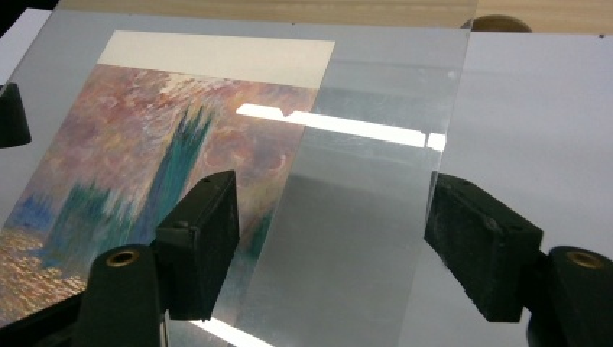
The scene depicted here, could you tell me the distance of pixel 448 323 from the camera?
0.483ft

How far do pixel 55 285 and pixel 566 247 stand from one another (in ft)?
0.49

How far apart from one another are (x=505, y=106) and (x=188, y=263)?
189 millimetres

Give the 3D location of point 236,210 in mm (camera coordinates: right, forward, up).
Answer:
(-21, 95, -11)

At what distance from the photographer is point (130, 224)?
113 millimetres

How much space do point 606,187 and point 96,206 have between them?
229 millimetres

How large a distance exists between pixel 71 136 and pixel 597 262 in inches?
7.69

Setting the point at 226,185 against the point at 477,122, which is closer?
the point at 226,185

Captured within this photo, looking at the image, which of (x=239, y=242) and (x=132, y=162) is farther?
(x=132, y=162)

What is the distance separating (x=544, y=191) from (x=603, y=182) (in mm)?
25

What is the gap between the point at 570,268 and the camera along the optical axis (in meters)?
0.06

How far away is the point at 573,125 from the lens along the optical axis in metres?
0.17

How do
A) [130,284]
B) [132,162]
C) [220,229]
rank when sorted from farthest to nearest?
[132,162] → [220,229] → [130,284]

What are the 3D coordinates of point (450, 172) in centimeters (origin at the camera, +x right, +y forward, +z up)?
(8.0, 17.3, 0.0)

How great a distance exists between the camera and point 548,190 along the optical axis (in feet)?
0.51

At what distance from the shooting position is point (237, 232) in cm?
9.8

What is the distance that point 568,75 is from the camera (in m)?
0.18

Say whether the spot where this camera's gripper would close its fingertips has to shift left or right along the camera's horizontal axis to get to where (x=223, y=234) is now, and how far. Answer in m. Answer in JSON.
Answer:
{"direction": "left", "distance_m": 0.031}

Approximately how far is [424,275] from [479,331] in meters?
0.03

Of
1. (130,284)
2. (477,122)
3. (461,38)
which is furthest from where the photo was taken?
(461,38)

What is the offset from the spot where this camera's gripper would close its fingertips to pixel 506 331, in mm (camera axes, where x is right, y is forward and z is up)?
(81, 27, -65)

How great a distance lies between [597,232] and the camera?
144 millimetres

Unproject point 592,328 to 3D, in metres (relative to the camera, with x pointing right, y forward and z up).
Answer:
(0.043, 0.047, -0.024)

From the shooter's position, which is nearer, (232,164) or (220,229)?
(220,229)

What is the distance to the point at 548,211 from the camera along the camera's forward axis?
0.15 m

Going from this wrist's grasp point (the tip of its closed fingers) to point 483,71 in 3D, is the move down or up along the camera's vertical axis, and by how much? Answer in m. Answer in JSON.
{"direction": "up", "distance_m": 0.069}

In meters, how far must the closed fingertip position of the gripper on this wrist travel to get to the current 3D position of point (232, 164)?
0.04
